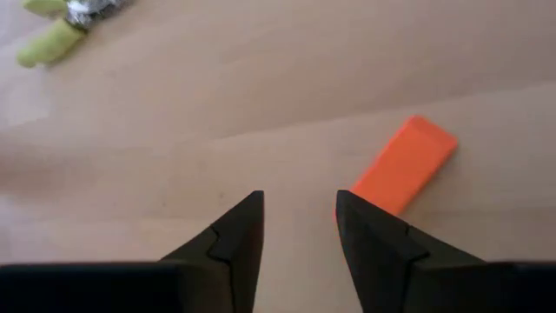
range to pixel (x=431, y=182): 12 cm
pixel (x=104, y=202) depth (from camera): 21 cm
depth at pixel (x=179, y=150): 18 cm
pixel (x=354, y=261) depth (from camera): 9 cm
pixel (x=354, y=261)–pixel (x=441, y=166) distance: 6 cm
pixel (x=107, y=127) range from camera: 22 cm
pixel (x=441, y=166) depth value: 12 cm
